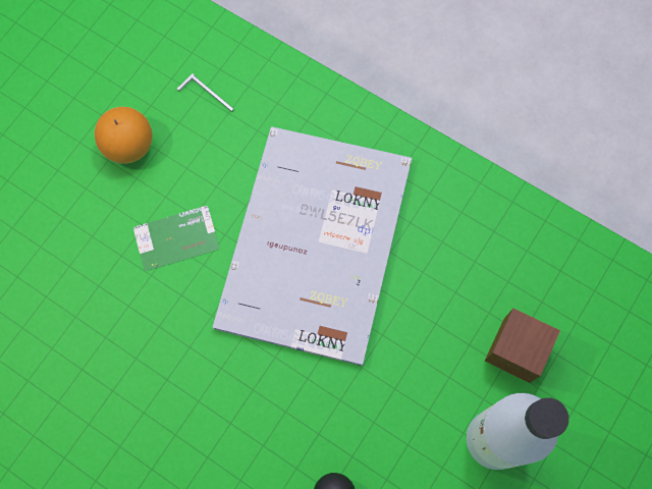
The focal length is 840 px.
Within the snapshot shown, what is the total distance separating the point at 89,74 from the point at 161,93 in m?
0.091

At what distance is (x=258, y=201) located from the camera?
0.936 m

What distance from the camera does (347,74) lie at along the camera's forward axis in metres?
1.668

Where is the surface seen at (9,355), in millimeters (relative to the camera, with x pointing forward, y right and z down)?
(900, -339, 119)

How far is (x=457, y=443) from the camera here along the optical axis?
0.867 metres

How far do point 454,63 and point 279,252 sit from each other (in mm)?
890

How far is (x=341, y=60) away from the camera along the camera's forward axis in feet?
5.503

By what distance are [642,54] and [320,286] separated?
1.074m

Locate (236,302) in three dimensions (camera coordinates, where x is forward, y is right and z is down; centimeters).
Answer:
(90.3, -9.6, 6.2)

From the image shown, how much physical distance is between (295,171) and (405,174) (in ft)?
0.403

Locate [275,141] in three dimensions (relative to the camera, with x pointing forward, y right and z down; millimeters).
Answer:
(957, -57, -117)

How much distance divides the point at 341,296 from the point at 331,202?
0.108 metres

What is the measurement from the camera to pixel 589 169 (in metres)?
1.601

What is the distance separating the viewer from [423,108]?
1644mm

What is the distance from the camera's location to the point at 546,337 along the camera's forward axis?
2.775 feet

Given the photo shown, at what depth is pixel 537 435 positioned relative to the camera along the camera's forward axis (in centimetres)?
65.2

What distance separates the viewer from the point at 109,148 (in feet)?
3.011

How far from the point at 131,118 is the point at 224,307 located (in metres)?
0.230
